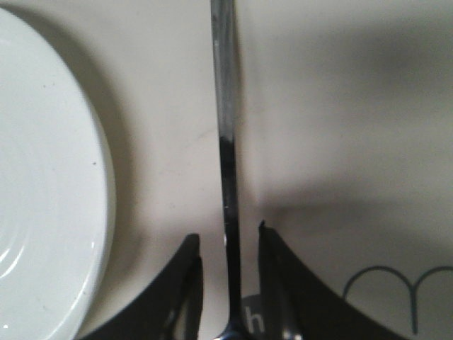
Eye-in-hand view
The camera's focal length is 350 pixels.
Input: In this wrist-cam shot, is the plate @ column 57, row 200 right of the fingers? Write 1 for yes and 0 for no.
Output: 0
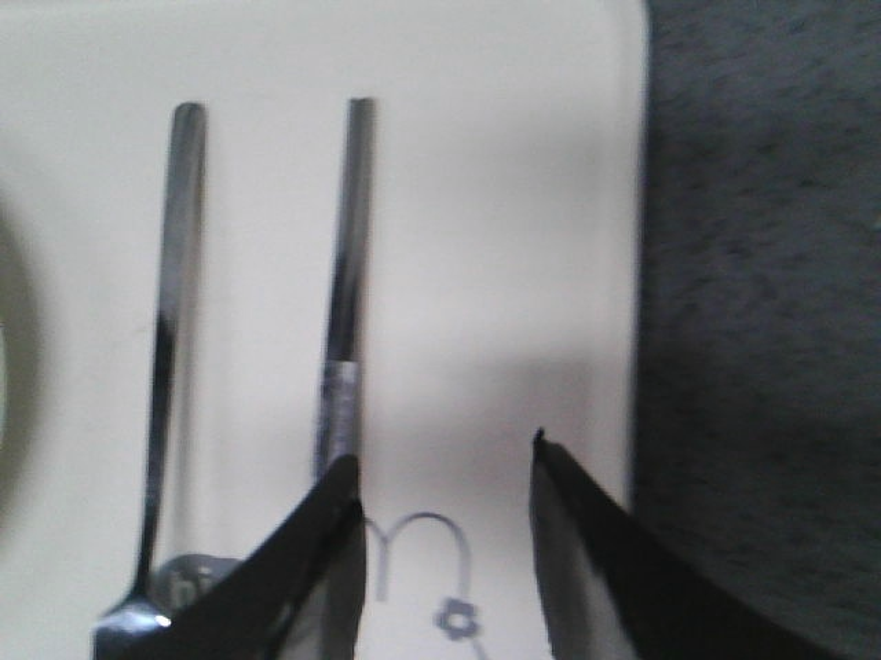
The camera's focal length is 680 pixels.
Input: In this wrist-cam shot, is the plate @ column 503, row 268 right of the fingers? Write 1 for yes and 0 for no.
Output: 1
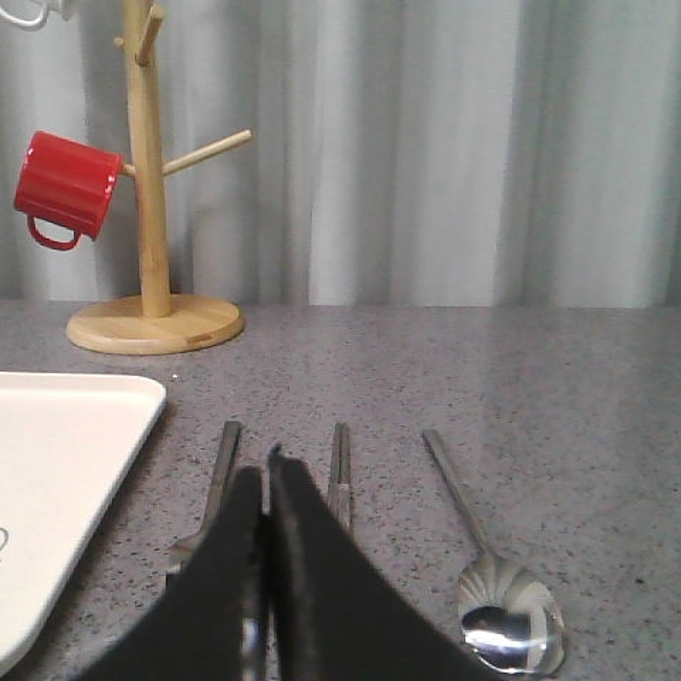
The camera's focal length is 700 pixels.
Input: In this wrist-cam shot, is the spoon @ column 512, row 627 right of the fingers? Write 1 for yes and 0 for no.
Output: 1
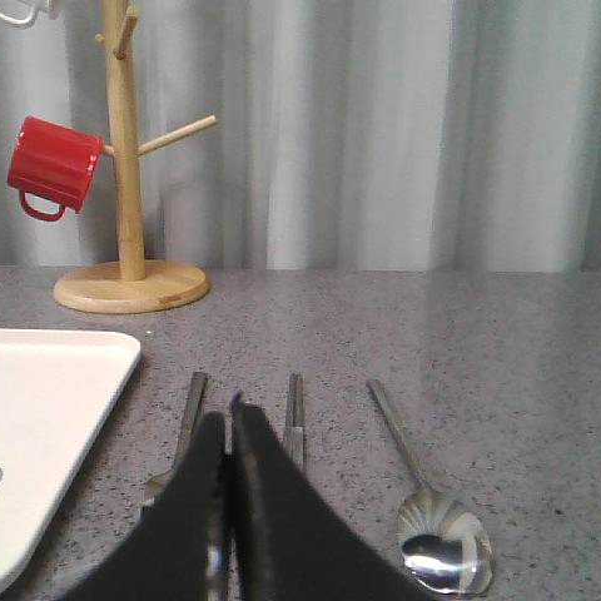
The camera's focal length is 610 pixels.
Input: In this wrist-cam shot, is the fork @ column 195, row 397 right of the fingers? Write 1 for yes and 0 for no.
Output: 0
